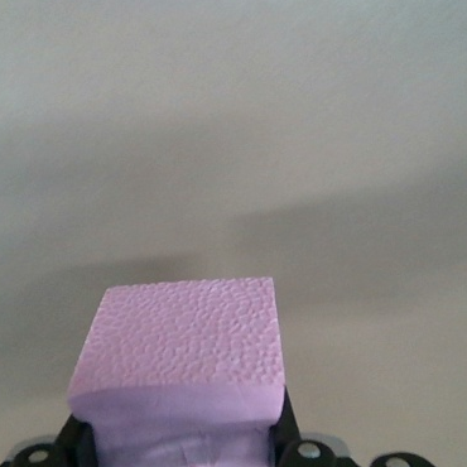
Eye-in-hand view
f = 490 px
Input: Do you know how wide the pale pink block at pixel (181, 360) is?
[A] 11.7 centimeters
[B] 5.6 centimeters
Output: B
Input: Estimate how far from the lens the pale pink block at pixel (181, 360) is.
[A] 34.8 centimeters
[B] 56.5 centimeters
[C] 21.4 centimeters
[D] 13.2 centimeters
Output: D
